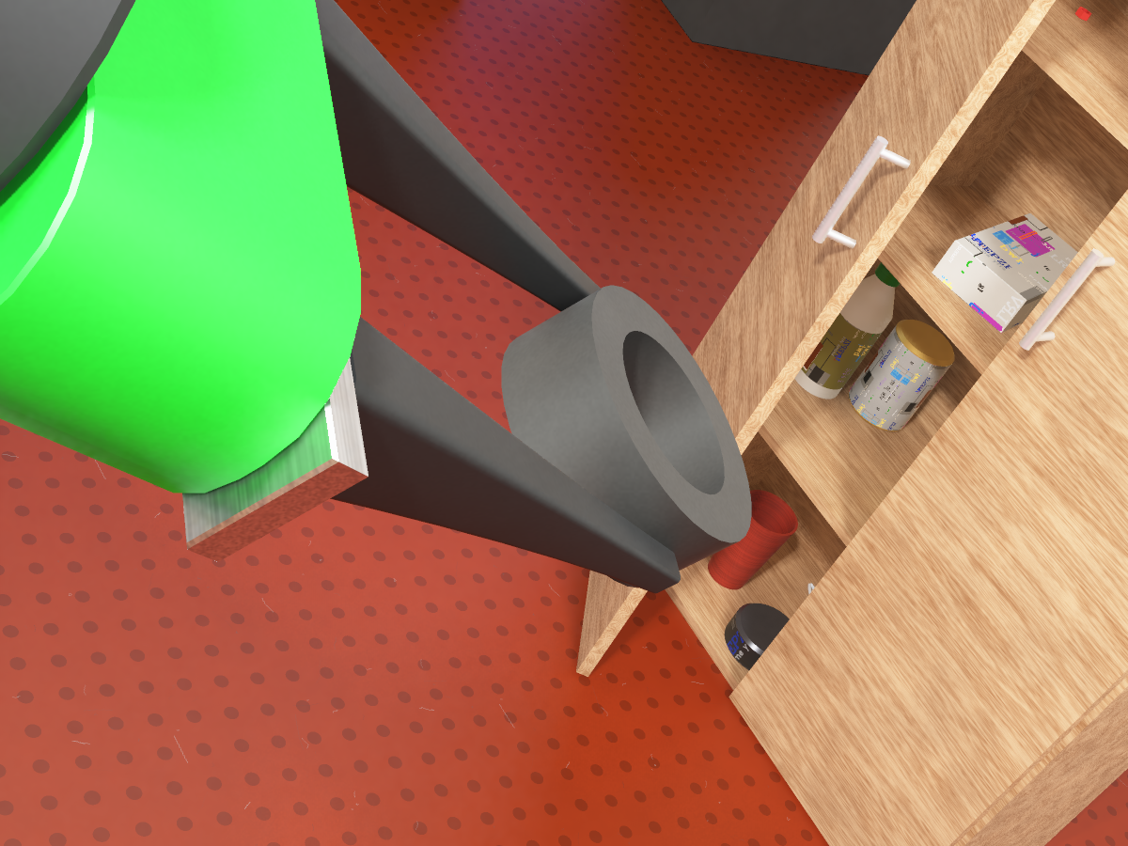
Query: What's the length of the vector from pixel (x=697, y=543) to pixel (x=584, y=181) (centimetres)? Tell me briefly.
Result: From pixel (x=697, y=543) to pixel (x=584, y=181) it is 221 cm.
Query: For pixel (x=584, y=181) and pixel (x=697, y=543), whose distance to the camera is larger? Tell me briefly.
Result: Between pixel (x=584, y=181) and pixel (x=697, y=543), the greater distance from the camera belongs to pixel (x=584, y=181).
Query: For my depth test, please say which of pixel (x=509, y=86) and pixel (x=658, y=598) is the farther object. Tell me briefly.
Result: Measured from the camera, the farther of pixel (x=509, y=86) and pixel (x=658, y=598) is pixel (x=509, y=86).
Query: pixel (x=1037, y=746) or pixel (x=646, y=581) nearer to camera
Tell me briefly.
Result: Between pixel (x=1037, y=746) and pixel (x=646, y=581), the lens is nearest to pixel (x=646, y=581).
